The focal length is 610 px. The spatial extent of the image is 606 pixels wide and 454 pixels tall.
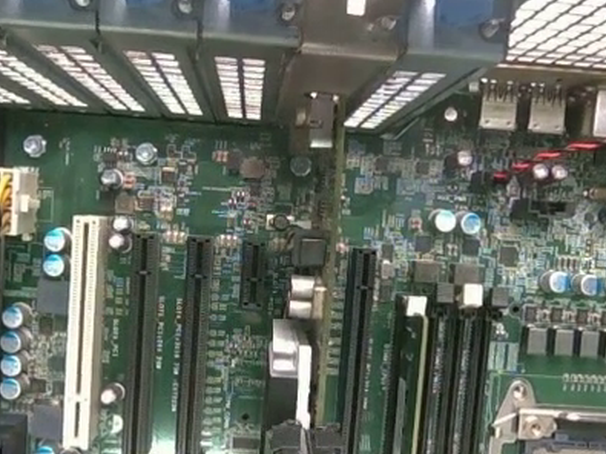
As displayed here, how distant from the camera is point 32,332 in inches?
8.76

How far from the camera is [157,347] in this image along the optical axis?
227 mm

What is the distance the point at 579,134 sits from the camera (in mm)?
223

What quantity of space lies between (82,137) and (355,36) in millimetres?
137

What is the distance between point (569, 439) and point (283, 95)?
177mm

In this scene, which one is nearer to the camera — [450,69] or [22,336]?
[450,69]

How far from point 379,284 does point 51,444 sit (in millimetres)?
139

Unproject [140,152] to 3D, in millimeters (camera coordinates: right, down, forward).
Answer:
(-61, -28, 226)

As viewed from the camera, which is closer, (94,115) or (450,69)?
(450,69)

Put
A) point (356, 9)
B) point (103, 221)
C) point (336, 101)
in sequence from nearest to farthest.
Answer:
point (356, 9) → point (336, 101) → point (103, 221)

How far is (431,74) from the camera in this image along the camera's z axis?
0.141 metres

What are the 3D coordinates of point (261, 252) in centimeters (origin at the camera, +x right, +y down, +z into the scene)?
(-1.6, 1.0, 22.7)

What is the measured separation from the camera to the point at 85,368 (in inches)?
8.50

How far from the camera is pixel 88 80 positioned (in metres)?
0.168

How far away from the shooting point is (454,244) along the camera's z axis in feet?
0.774

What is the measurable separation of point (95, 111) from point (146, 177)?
0.030m

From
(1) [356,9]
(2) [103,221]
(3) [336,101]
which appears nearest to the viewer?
(1) [356,9]

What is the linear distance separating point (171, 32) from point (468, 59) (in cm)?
6.1

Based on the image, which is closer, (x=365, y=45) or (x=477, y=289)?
(x=365, y=45)

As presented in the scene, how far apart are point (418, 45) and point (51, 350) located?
0.578ft

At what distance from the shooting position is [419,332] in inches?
8.17

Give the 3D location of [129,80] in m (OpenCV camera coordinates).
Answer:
(-0.047, -0.040, 0.164)

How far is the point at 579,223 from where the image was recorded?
24.0cm
